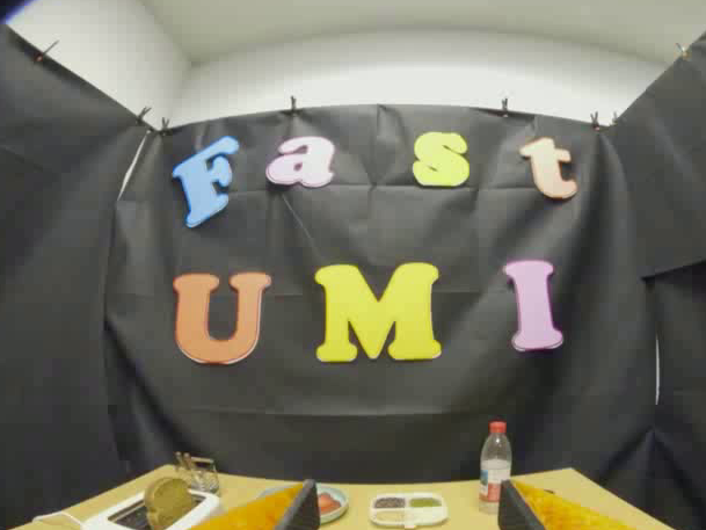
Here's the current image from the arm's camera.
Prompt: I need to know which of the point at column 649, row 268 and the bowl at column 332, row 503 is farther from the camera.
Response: the point at column 649, row 268

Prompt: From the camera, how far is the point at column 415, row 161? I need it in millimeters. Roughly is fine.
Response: 1209mm

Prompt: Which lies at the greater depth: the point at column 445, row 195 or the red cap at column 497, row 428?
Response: the point at column 445, row 195

